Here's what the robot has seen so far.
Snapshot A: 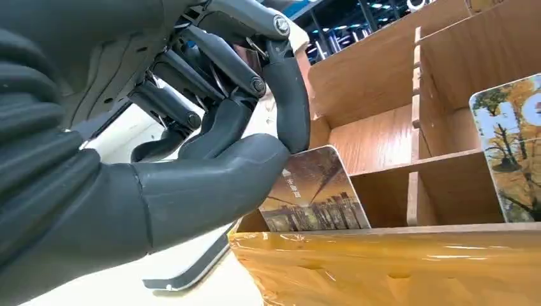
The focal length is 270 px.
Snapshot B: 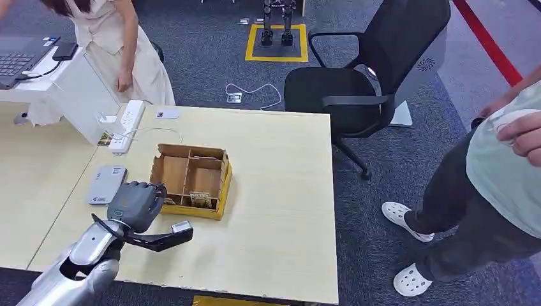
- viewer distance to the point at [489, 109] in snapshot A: 98 mm.
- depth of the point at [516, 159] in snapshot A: 94 mm.
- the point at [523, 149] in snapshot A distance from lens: 93 mm.
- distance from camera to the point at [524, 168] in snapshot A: 93 mm.
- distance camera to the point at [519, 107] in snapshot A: 94 mm.
